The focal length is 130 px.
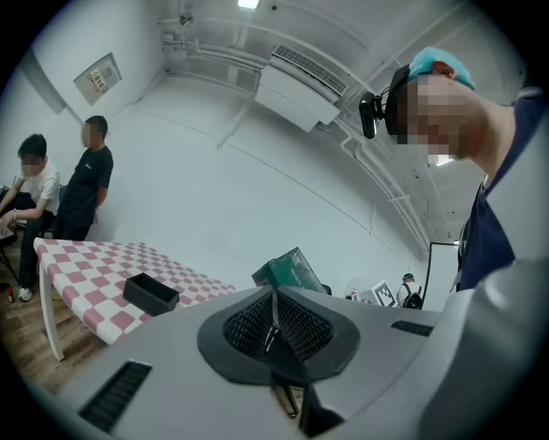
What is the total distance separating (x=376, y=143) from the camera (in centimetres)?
130.0

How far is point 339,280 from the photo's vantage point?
4.968 feet

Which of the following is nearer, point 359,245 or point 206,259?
point 206,259

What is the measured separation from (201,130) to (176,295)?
1637 mm

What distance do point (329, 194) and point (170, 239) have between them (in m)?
1.883

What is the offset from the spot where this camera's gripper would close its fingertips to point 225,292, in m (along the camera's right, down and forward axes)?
(-0.394, 0.516, 0.798)

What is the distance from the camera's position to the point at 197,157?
3.869 ft

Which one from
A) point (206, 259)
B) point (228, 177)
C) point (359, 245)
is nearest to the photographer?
point (206, 259)

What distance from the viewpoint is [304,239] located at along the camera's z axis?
1425mm

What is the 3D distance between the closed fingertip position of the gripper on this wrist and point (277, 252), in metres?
1.236

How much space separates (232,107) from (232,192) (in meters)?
1.220

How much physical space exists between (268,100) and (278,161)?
0.807 metres

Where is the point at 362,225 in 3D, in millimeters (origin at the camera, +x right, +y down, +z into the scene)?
(1344, 79, 1749)

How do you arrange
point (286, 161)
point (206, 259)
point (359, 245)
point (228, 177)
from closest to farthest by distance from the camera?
1. point (206, 259)
2. point (228, 177)
3. point (286, 161)
4. point (359, 245)

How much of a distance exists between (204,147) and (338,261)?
2.108m

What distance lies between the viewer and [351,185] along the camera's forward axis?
1.765m

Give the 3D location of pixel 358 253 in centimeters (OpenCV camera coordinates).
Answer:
(122.4, 48.9, 166.4)

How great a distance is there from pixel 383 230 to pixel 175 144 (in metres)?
3.353

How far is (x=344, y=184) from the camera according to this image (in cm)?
172.0

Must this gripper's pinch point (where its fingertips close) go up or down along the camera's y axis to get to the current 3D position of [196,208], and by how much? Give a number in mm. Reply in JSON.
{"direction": "up", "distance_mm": 169}

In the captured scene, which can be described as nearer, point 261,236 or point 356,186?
point 261,236

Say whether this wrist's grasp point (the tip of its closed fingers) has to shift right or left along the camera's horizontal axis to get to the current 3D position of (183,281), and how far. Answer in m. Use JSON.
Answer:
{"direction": "left", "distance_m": 0.644}

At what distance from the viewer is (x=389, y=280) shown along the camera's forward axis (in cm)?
189.9

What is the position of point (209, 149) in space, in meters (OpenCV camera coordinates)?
(-0.703, -0.780, 1.226)

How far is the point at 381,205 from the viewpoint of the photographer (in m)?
1.972

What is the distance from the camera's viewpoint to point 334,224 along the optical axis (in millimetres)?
1575
